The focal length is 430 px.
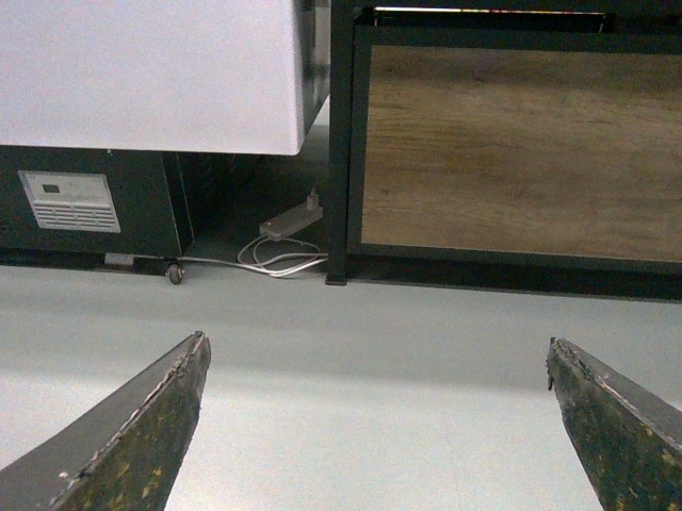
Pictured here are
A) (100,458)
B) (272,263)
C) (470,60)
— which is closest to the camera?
(100,458)

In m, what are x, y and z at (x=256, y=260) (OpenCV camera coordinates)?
(-0.208, 0.002, 1.050)

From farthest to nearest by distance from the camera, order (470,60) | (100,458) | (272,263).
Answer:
(272,263)
(470,60)
(100,458)

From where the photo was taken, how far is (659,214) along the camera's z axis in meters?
0.881

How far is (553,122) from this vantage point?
79.7 cm

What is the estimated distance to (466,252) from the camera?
0.956 metres

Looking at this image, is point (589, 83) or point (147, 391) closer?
point (147, 391)

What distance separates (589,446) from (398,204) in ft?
2.760

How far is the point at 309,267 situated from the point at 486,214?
0.427 meters

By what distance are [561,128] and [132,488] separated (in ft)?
2.977

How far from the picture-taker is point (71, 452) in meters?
0.063

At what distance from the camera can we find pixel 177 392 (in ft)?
0.273

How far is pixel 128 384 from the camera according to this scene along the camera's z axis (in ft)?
0.253

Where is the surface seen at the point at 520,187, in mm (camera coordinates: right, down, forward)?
(370, -148, 871)

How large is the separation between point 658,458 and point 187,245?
1.049 meters

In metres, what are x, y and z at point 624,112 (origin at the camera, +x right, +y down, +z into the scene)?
(0.525, -0.272, 0.777)

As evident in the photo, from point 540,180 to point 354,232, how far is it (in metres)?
0.399

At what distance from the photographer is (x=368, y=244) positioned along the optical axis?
0.963m

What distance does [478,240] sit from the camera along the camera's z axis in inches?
37.07

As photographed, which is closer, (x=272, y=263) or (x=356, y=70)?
(x=356, y=70)

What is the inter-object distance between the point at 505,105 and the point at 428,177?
0.631ft

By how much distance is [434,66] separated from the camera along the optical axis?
76.2 centimetres

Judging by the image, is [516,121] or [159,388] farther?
[516,121]
